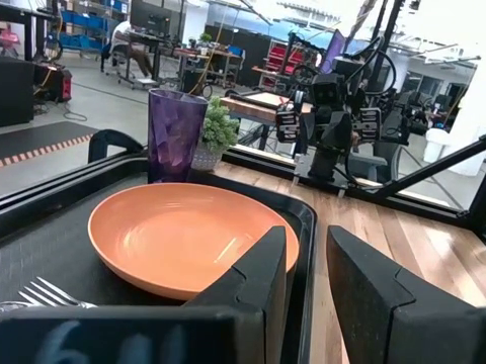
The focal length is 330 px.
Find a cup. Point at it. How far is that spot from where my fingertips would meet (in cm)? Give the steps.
Where the fingertips would meet: pixel (310, 242), depth ≈ 11.0 cm
Cup: pixel (177, 109), depth ≈ 48.0 cm
Forward = object depth − fingertip depth = 48.0 − 11.0 = 37.0 cm
Right of the fingertips ≈ -16.0 cm
Down from the fingertips ≈ -13.0 cm
Straight-line distance = √(forward² + right² + down²) = √(37.0² + (-16.0)² + (-13.0)²) = 42.4 cm
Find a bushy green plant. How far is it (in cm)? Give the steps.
Pixel: (220, 126)
Opposite edges: (216, 153), (224, 106)
Apparent size = √((224 − 216)² + (153 − 106)²) = 48 px
Real size ≈ 9.8 cm
Distance = focal length × real size ÷ apparent size = 330 × 9.8 ÷ 48 = 67.4 cm
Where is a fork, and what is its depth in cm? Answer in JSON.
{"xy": [47, 298], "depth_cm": 29.1}
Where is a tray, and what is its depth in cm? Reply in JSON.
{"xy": [47, 251], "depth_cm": 34.8}
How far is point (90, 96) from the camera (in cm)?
458.7
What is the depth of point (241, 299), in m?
0.061
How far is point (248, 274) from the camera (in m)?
0.071
